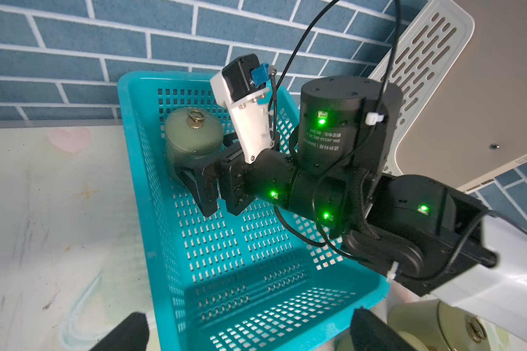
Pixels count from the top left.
The teal basket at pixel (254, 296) lies ahead of the gripper tips, along the gripper axis, by 6 inches.
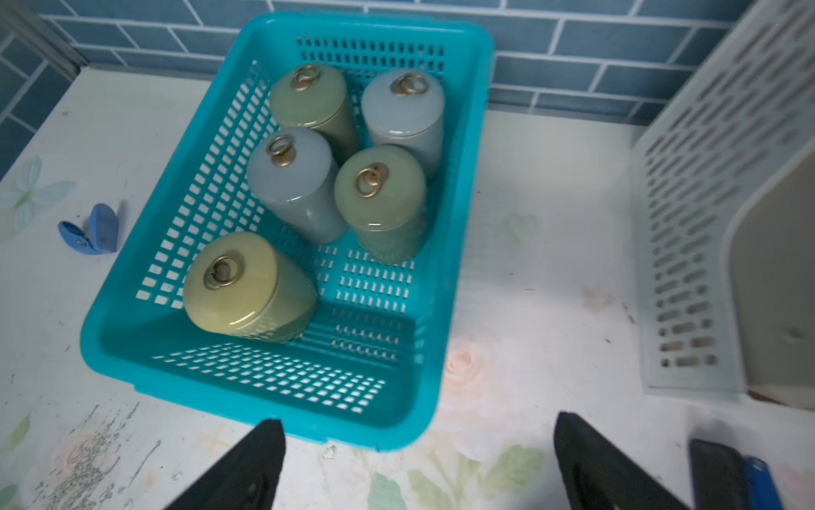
The teal basket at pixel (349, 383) lies ahead of the gripper tips, along the gripper axis, by 4 inches.
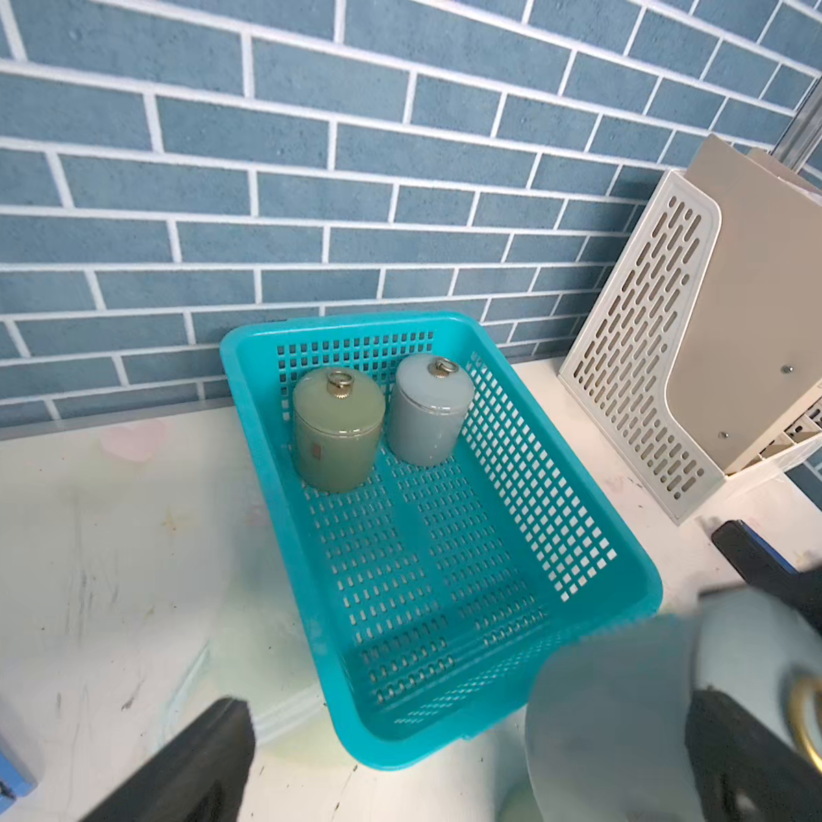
The tea canister at pixel (340, 406) lies ahead of the gripper tips, along the gripper axis, by 12 inches.
